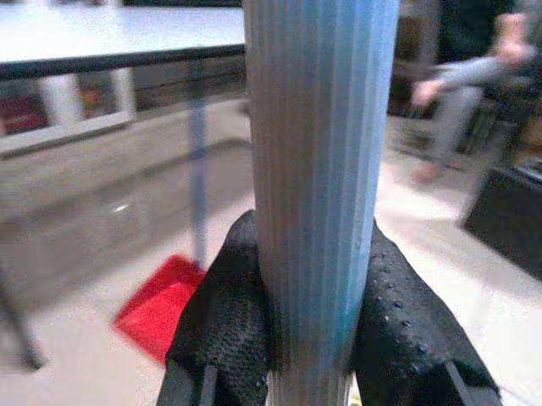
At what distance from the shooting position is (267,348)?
0.225 feet

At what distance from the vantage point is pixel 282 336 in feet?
0.227

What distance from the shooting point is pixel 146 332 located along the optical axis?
92.1 centimetres

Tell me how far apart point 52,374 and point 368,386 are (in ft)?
3.360

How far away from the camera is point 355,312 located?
64 millimetres

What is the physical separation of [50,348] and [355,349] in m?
1.056

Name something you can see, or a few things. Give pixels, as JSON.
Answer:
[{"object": "ribbed handle", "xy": [318, 168]}]

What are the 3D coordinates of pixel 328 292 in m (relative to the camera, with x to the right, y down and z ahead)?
(0.010, 0.015, 0.060)

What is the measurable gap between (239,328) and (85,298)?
1115mm

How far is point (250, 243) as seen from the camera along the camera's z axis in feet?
0.231

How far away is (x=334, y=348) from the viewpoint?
0.218ft

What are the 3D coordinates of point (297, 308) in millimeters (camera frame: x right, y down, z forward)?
(5, 19, 63)

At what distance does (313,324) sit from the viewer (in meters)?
0.064

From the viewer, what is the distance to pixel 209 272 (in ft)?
0.249
